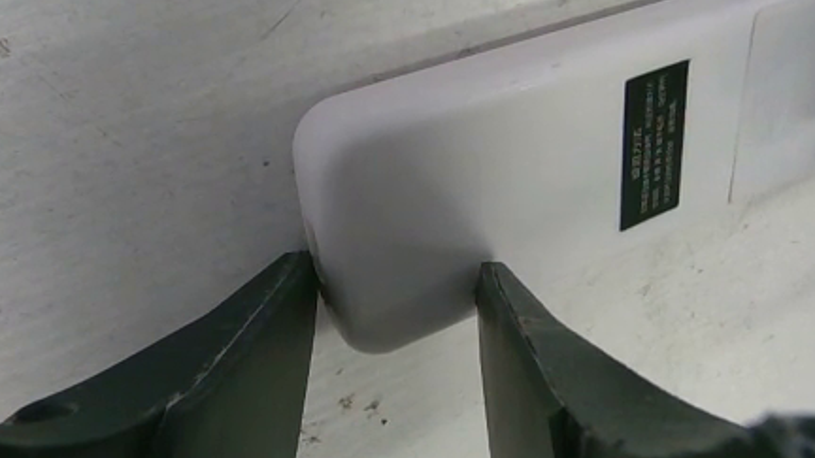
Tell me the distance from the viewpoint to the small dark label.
~6 inches.
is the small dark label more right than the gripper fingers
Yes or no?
Yes.
